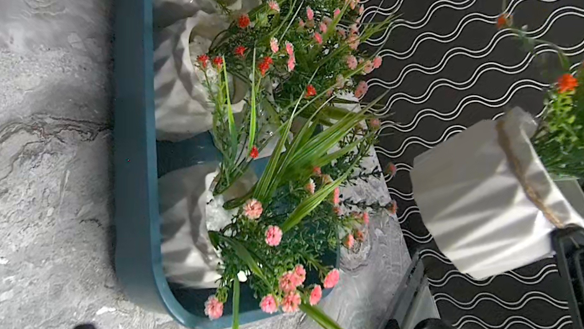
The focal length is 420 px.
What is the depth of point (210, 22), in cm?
34.8
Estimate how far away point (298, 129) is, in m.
0.319
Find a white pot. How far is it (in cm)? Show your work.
Pixel: (483, 219)
Edges: (429, 231), (546, 172)
Apparent size = √((546 − 429)² + (231 − 172)²) = 131 px
True size ≈ 8.4 cm
Depth = focal length × true size ÷ apparent size = 420 × 8.4 ÷ 131 = 26.9 cm
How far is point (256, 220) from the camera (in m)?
0.247
